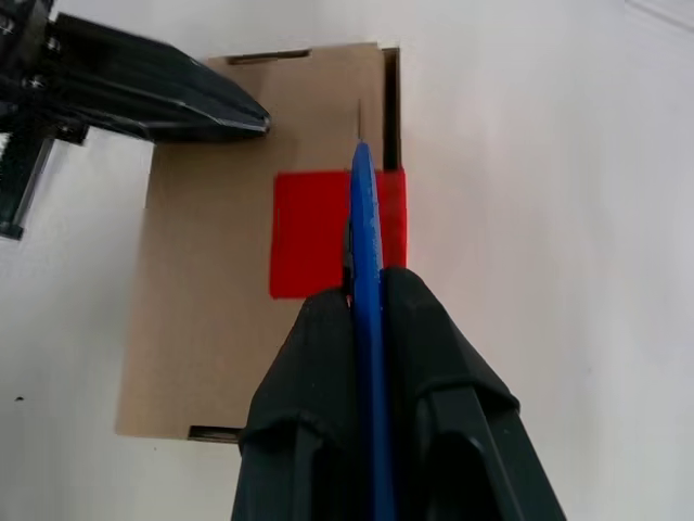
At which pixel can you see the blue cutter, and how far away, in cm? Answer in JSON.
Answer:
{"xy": [360, 207], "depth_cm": 9.5}

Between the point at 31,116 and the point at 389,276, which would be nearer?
the point at 389,276

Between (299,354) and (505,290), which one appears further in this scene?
(505,290)

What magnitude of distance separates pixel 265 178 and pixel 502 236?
12.1 cm

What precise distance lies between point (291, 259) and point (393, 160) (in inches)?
1.93

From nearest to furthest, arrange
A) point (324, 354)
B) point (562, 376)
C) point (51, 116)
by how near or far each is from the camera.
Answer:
point (324, 354), point (51, 116), point (562, 376)

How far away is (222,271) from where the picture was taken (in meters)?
0.14

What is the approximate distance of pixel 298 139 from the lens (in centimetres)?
14.5

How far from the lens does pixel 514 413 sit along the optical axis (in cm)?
6.0

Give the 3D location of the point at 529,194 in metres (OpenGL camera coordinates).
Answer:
(0.092, 0.030, -0.207)

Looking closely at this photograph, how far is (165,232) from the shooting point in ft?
0.47

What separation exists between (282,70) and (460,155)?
4.09 inches

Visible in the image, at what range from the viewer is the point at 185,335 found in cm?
13.4

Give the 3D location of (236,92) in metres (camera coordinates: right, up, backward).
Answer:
(-0.032, 0.051, -0.135)

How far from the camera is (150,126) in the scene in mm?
135

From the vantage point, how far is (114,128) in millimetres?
141

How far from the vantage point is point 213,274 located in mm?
137

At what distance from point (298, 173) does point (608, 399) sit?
16.4 centimetres
